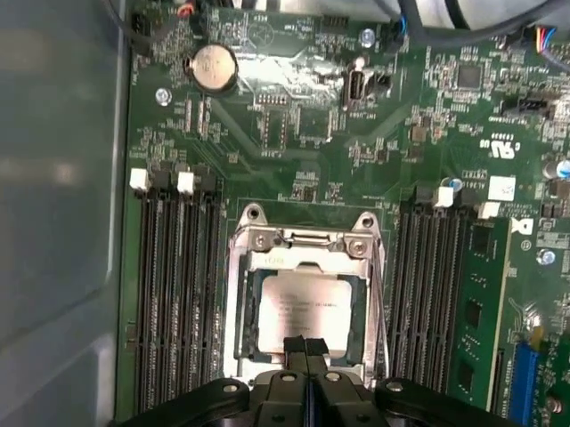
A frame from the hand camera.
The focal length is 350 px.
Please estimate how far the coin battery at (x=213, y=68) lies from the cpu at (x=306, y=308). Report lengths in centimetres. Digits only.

12.1

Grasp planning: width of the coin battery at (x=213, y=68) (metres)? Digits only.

0.023

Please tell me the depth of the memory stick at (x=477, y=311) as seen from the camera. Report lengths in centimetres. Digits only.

15.8

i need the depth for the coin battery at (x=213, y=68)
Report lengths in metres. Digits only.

0.163

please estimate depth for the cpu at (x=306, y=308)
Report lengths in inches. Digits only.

6.7

